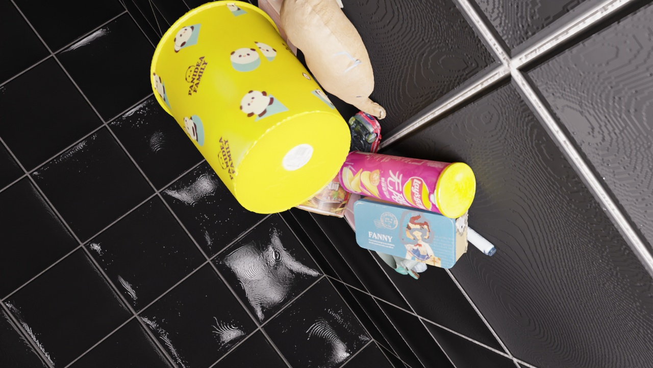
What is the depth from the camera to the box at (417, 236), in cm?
72.3
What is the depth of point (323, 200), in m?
0.92
